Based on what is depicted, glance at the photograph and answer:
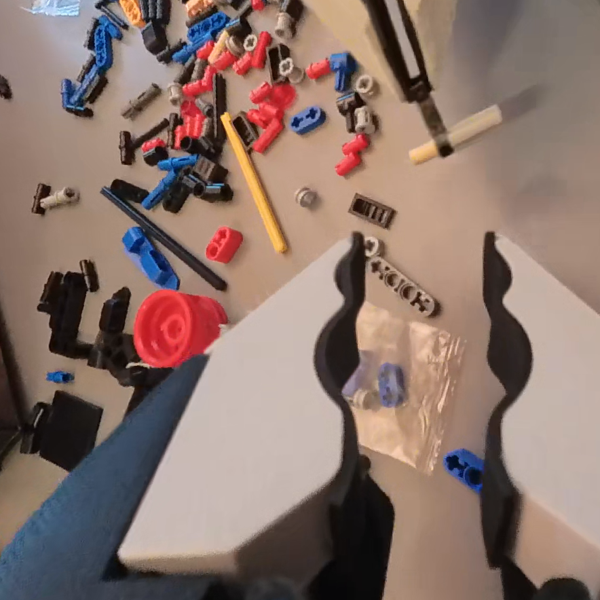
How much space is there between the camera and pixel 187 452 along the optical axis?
8.1 centimetres

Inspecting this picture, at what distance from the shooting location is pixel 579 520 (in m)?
0.06

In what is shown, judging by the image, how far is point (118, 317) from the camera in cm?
27.6

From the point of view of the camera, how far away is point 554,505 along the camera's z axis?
0.205 ft

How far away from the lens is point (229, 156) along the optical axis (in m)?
0.25

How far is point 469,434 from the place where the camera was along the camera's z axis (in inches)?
6.70

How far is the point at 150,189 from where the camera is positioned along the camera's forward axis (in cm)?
28.1
